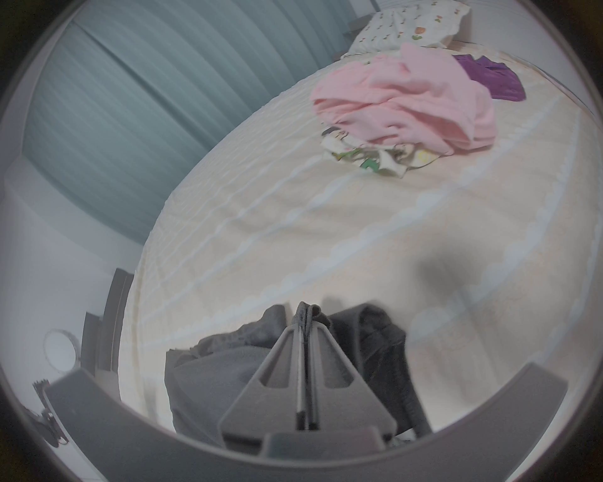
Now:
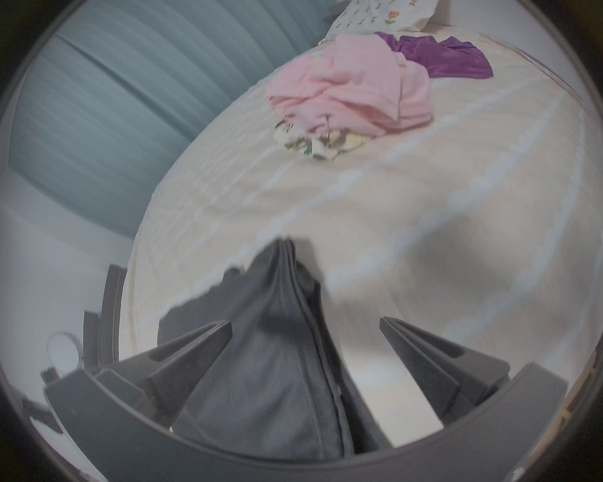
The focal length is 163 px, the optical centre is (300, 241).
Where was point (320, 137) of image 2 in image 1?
[391, 150]
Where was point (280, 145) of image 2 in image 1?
[327, 156]
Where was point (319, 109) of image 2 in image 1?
[389, 117]
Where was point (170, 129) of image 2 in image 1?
[188, 137]
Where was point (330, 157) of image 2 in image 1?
[401, 173]
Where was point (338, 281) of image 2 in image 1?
[428, 329]
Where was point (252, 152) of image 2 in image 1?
[288, 161]
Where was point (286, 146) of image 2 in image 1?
[336, 157]
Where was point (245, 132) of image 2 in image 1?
[275, 141]
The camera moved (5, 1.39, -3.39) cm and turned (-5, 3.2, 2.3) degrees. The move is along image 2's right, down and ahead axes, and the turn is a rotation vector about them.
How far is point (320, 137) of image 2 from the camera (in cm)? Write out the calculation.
In image 1: (391, 150)
Lens distortion: too large to triangulate
Depth by eye ~ 15.5 cm
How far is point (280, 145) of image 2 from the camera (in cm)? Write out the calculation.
In image 1: (327, 156)
Lens distortion: too large to triangulate
Depth by eye ~ 23.2 cm
